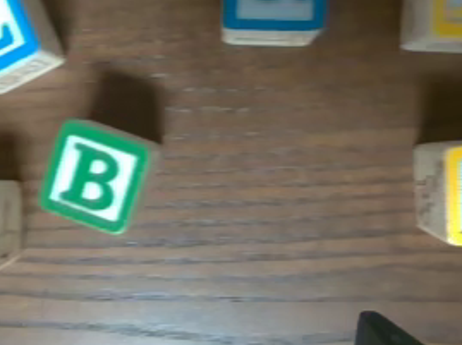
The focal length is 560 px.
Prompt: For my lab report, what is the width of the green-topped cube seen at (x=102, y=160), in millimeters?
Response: roughly 31mm

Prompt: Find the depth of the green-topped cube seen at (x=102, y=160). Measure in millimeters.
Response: Depth: 177mm.

